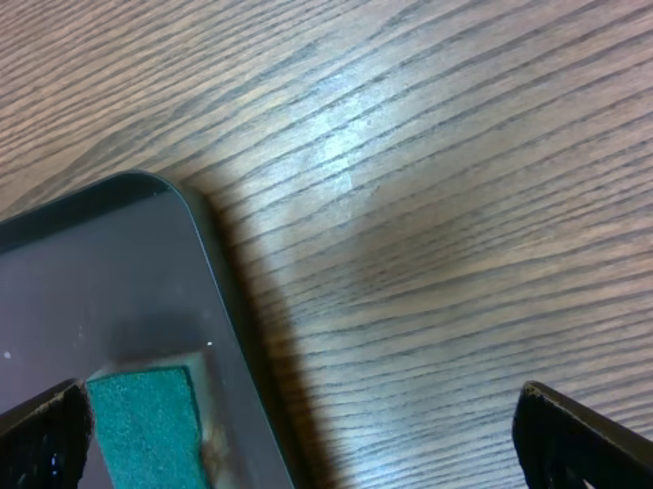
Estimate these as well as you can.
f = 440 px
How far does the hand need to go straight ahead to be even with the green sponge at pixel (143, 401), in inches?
Around 3.3 inches forward.
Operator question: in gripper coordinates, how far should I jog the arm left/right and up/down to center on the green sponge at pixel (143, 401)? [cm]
Move 7.4 centimetres left and 8.2 centimetres down.
